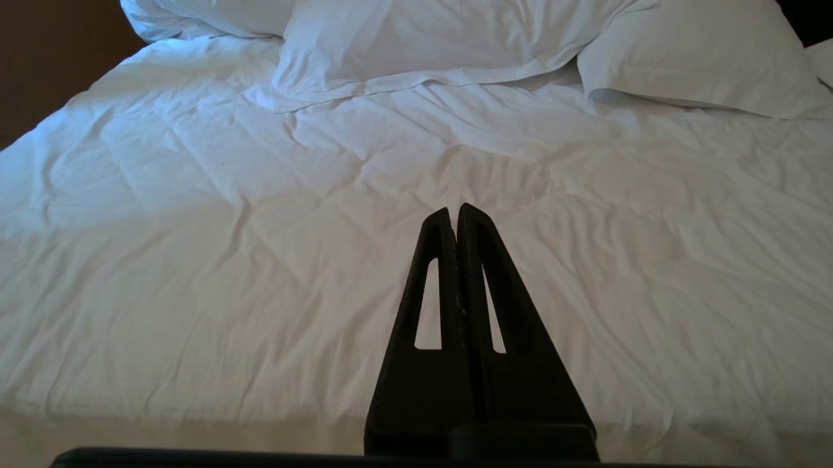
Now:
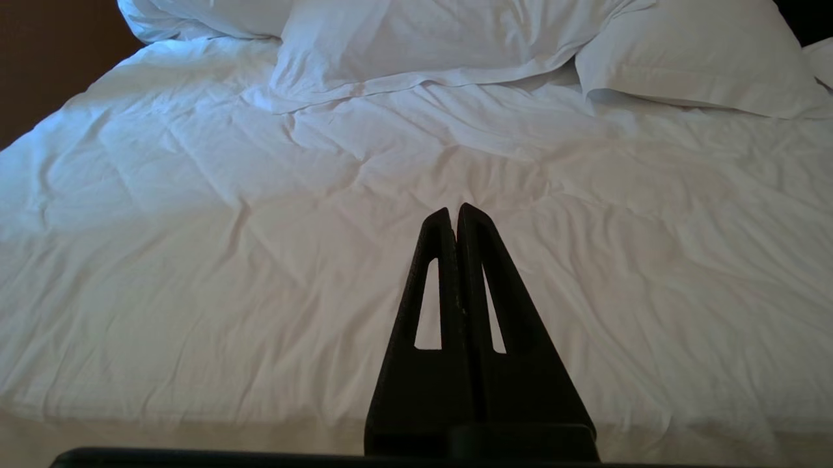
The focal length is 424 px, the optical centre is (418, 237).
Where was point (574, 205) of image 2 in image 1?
[576, 204]
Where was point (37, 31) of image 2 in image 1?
[40, 30]
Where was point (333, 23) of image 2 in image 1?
[335, 22]
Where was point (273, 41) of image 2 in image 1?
[275, 40]
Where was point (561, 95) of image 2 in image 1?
[563, 94]
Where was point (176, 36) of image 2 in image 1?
[178, 35]
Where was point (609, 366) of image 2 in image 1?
[610, 366]
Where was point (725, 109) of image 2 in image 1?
[727, 109]
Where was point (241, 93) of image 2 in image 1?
[243, 92]
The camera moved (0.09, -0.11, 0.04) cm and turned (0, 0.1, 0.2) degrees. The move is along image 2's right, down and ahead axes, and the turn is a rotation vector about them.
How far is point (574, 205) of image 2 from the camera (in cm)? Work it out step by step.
In image 1: (576, 204)
Lens distortion: small
With the camera's turn undone = (576, 204) rotated by (0, -0.1, -0.2) degrees = (575, 203)
Shift in y = 203 - 205 = -2 px, too small to triangulate
Depth by eye ≈ 59.6 cm
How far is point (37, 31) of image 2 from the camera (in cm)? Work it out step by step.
In image 1: (40, 30)
Lens distortion: small
With the camera's turn undone = (40, 30) rotated by (0, -0.1, -0.2) degrees = (38, 31)
Shift in x = 38 - 37 = 1 px, too small to triangulate
Depth by eye ≈ 137.0 cm
